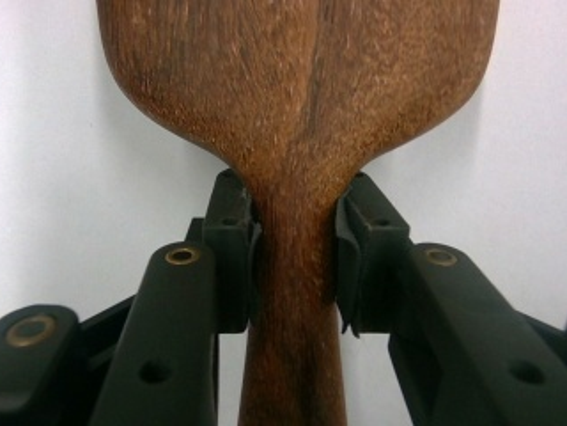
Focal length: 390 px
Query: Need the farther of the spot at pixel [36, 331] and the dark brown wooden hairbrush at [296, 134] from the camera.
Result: The dark brown wooden hairbrush at [296, 134] is the more distant one.
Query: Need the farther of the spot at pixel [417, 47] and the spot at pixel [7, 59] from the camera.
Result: The spot at pixel [7, 59] is the more distant one.
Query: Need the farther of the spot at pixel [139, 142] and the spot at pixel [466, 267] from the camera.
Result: The spot at pixel [139, 142] is the more distant one.
